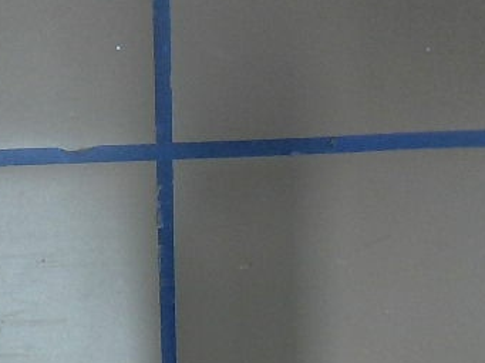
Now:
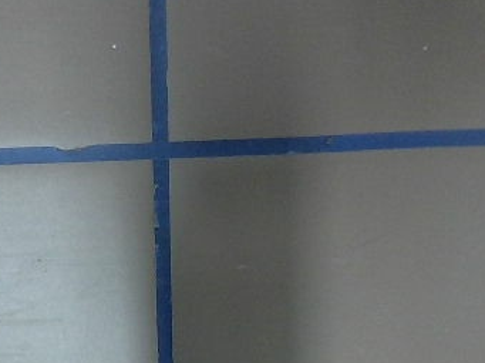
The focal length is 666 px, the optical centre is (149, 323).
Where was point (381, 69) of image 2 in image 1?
[385, 70]
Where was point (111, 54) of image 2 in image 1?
[115, 56]
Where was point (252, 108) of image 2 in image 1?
[255, 110]
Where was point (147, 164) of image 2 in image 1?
[151, 165]
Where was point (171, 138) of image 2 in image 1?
[175, 139]
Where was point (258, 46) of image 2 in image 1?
[261, 47]
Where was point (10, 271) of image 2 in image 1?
[14, 271]
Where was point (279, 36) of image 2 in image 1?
[282, 37]
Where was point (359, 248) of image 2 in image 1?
[362, 249]
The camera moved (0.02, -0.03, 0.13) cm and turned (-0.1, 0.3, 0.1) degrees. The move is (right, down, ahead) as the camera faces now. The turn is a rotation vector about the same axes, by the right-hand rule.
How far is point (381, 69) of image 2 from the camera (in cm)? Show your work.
In image 1: (385, 70)
Lens distortion: small
Without the rotation = (385, 70) rotated by (0.1, -0.3, -0.1) degrees = (381, 69)
Disparity in x = 381 - 381 = 0 px, too small to triangulate
Estimated depth ≈ 38.8 cm
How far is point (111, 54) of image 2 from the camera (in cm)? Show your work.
In image 1: (115, 56)
Lens distortion: small
Without the rotation = (115, 56) rotated by (0.1, -0.3, -0.1) degrees = (111, 55)
Disparity in y = 55 - 54 = 1 px, too small to triangulate
Estimated depth ≈ 38.4 cm
